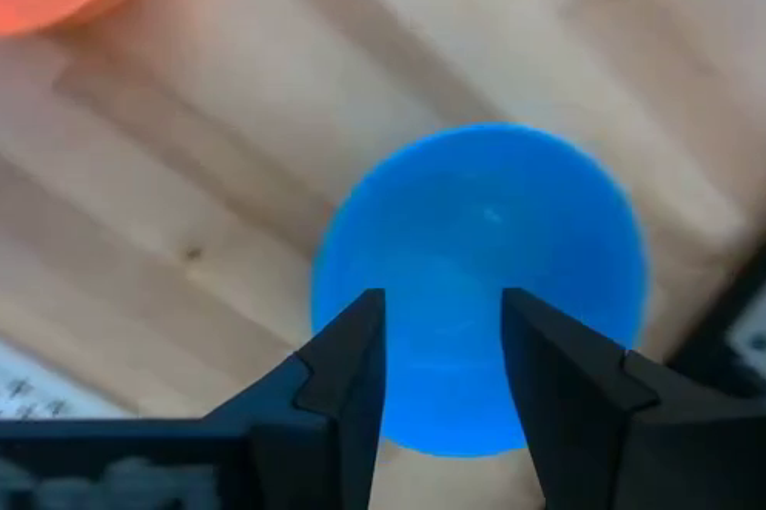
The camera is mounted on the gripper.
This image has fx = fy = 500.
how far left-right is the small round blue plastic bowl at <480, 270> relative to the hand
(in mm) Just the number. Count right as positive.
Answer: 20
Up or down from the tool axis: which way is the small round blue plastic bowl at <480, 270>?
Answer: down
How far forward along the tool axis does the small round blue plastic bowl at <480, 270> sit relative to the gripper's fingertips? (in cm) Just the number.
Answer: 10.3
